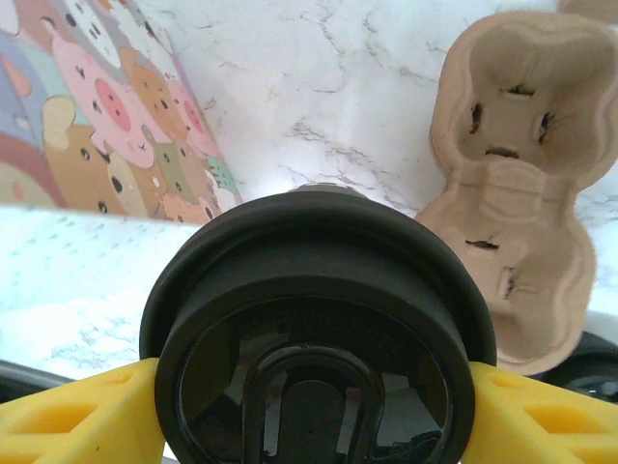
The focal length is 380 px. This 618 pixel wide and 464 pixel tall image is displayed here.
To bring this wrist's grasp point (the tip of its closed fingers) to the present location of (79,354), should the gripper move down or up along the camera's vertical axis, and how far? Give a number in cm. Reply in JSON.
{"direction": "down", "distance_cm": 7.8}

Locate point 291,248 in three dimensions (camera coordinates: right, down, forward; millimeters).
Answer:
(-4, 3, 76)

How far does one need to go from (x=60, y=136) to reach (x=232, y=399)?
11.5 cm

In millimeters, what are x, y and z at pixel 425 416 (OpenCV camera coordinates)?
(24, 38, 79)

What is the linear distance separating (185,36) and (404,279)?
0.356m

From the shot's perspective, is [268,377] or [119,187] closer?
[268,377]

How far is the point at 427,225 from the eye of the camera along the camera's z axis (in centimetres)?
22.8

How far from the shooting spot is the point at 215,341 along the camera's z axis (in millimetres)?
76

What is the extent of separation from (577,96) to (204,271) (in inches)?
10.23

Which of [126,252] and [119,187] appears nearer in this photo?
[119,187]

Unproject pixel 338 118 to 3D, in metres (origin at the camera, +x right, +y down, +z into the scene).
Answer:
(0.025, -0.097, 0.318)

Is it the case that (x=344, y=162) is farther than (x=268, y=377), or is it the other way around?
(x=344, y=162)

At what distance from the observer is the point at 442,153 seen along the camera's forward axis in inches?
9.16

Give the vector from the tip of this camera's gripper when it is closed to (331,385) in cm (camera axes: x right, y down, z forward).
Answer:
(0.4, -0.6, -1.7)

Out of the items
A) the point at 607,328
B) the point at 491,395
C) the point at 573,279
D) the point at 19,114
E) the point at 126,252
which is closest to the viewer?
the point at 491,395

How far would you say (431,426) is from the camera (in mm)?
79

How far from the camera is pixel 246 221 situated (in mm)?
80

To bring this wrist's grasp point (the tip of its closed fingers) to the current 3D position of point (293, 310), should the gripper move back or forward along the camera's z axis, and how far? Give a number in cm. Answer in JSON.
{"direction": "back", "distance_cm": 2.0}

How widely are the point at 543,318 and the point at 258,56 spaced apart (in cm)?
29.6

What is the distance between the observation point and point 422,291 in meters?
0.077

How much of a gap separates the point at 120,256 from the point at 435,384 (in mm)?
166

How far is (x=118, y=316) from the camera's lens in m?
0.354

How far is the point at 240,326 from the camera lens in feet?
0.244

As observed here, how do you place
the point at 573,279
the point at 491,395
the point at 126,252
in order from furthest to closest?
the point at 573,279, the point at 126,252, the point at 491,395

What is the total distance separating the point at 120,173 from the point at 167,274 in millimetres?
98

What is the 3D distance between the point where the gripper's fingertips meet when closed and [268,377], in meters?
0.021

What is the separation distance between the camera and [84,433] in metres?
0.060
